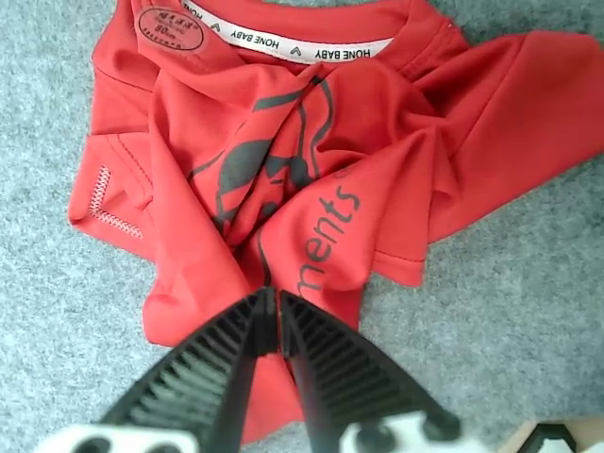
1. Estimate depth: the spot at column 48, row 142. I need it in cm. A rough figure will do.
Looks like 25 cm.
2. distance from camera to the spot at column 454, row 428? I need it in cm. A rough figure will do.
Looks like 8 cm.
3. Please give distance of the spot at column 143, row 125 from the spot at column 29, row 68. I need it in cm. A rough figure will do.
Straight line: 8 cm.
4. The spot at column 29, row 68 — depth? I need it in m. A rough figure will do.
Depth: 0.24 m.
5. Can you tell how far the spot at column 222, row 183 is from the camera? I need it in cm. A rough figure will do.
About 19 cm.
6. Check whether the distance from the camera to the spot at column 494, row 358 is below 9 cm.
no
